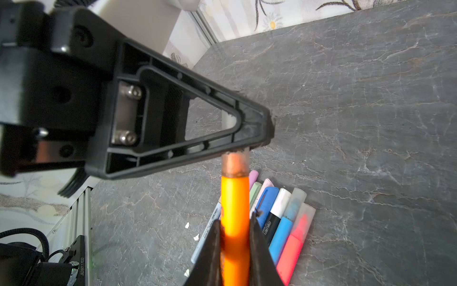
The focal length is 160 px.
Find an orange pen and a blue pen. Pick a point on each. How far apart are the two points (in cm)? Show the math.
Orange pen: at (235, 256), depth ≈ 7.0 cm
Blue pen: at (299, 195), depth ≈ 19.3 cm
Gap in the image plane ≈ 8.0 cm
Depth gap = 19.3 - 7.0 = 12.3 cm
Distance = sqrt(gap in the image plane^2 + depth gap^2) = sqrt(8.0^2 + 12.3^2) = 14.7 cm
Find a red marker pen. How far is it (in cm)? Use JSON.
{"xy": [295, 239], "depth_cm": 17.0}
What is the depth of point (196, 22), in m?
0.637
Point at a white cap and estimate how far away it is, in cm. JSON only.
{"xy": [281, 201], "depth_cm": 19.6}
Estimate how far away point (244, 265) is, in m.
0.066
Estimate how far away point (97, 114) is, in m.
0.079
